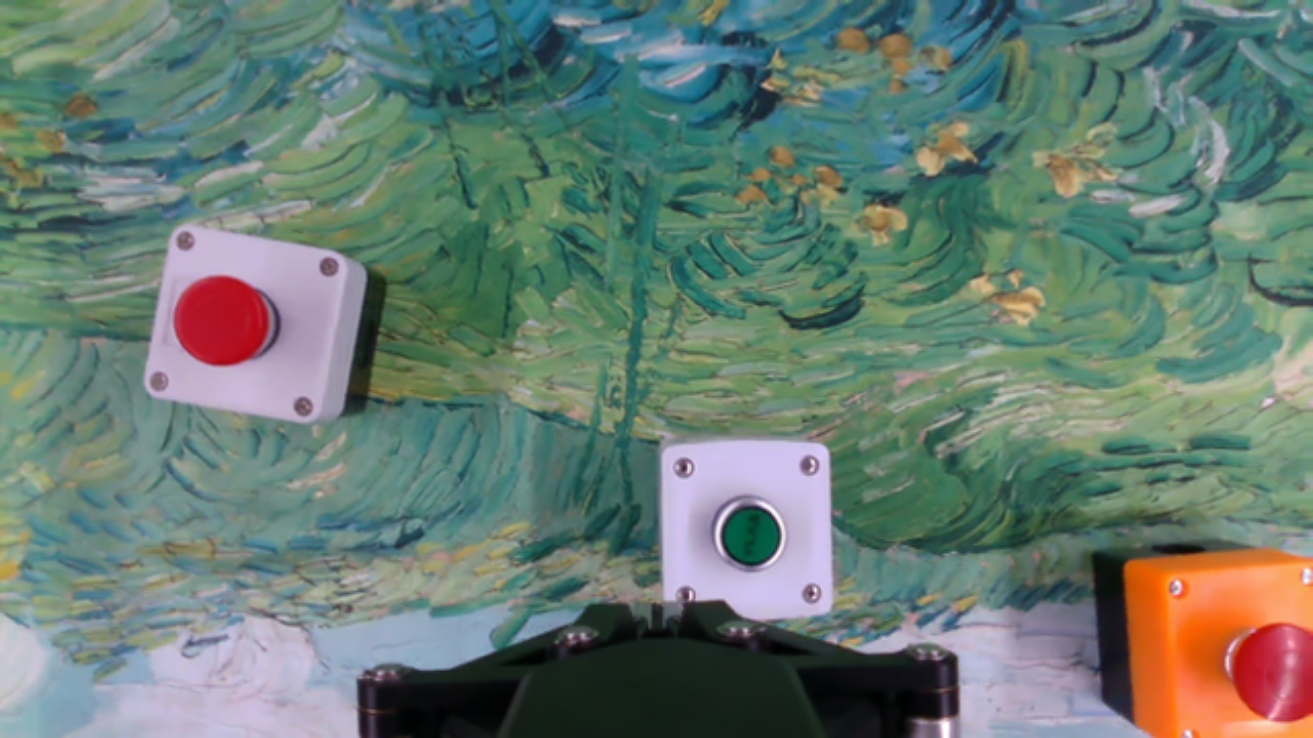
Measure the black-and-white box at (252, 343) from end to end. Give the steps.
Physical size ≈ 7.0 cm
Opposite edges: (240, 413), (271, 243)
Apparent size = √((271 − 240)² + (413 − 243)²) = 173 px
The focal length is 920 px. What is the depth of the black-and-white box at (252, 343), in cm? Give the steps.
Depth = focal length × physical size ÷ apparent size = 920 × 7.0 ÷ 173 = 37.2 cm
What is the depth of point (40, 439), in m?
0.441
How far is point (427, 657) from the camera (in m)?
0.449
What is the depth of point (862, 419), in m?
0.459
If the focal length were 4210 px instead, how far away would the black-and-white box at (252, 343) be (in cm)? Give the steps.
Depth = focal length × physical size ÷ apparent size = 4210 × 7.0 ÷ 173 = 170.3 cm
